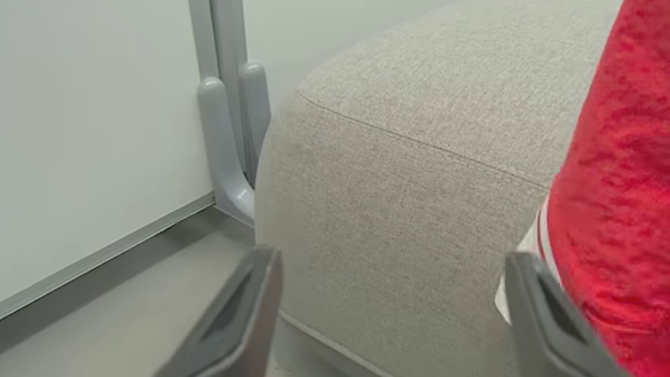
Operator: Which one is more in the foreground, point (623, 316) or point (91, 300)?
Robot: Point (623, 316).
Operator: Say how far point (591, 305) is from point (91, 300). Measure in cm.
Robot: Approx. 63.8 cm.
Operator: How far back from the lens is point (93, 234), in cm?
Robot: Approx. 66.5 cm.
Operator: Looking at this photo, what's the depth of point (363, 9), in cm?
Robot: Approx. 90.2 cm.
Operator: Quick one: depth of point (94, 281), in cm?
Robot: Approx. 74.5 cm.
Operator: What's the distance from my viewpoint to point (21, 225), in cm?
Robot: Approx. 59.3 cm.
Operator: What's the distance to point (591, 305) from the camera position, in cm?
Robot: Approx. 24.7 cm.
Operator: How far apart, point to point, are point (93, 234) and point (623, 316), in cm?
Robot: Approx. 58.9 cm.
